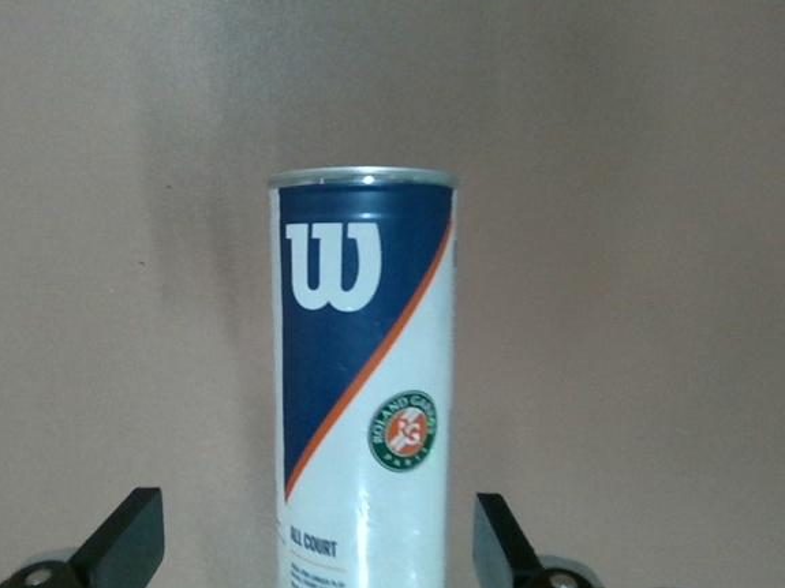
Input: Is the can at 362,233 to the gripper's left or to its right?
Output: right
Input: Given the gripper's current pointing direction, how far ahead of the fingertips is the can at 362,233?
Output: 22 millimetres
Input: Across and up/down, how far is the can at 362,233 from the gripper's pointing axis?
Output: right 14 millimetres, up 90 millimetres
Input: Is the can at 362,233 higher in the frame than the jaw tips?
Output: yes
